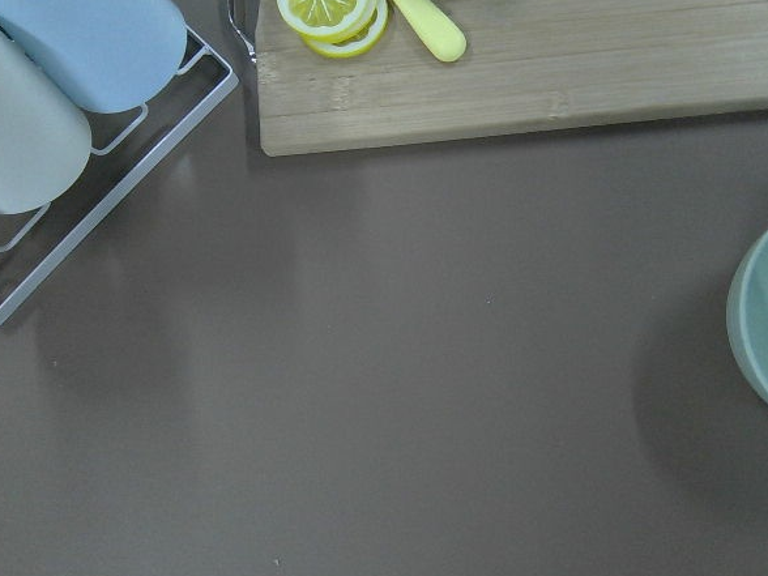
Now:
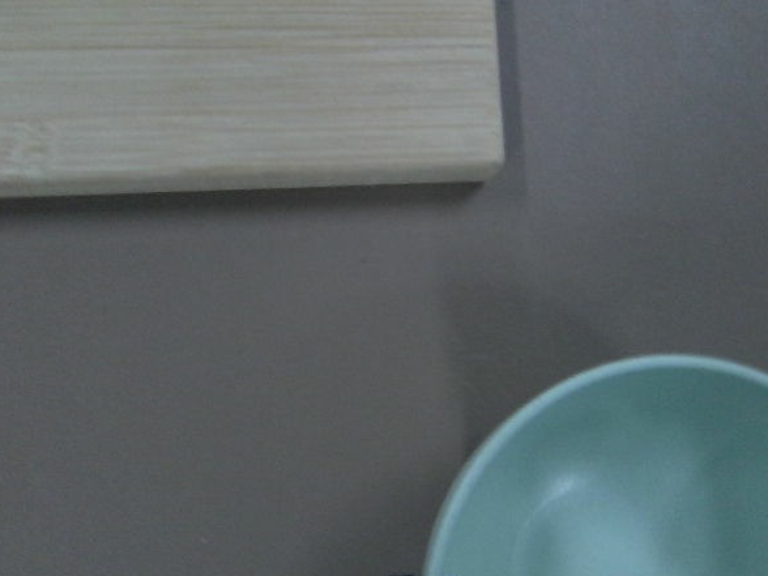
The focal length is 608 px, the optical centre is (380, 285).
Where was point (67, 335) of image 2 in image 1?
[570, 195]
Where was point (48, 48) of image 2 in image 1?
[562, 55]
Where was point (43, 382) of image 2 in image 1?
[562, 218]
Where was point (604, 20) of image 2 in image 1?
out of view
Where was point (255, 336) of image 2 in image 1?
[664, 193]
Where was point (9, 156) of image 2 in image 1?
[551, 107]
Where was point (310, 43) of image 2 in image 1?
[689, 41]
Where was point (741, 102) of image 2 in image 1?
out of view
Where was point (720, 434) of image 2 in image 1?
out of view
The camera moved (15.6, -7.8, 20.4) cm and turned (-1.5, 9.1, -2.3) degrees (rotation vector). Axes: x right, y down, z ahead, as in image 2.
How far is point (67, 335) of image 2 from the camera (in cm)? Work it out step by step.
Same point in image 1: (570, 195)
Lens distortion: small
Without the rotation = (570, 195) rotated by (1.5, -9.1, 2.3) degrees = (472, 188)
Shift in x = 472 - 67 = 405 px
Pixels from centre = 472 - 380 = 92 px
Depth = (focal length * move right - pixels from centre * move ahead) / shift = (608 * 15.6 - 92 * 20.4) / 405 = (9484.8 - 1876.8) / 405 = 7608 / 405 = 18.8 cm
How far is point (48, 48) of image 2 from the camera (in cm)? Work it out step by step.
Same point in image 1: (562, 55)
Lens distortion: small
Without the rotation = (562, 55) rotated by (1.5, -9.1, 2.3) degrees = (471, 50)
Shift in x = 471 - 48 = 423 px
Pixels from centre = 471 - 380 = 91 px
Depth = (focal length * move right - pixels from centre * move ahead) / shift = (608 * 15.6 - 91 * 20.4) / 423 = (9484.8 - 1856.4) / 423 = 7628.4 / 423 = 18.0 cm
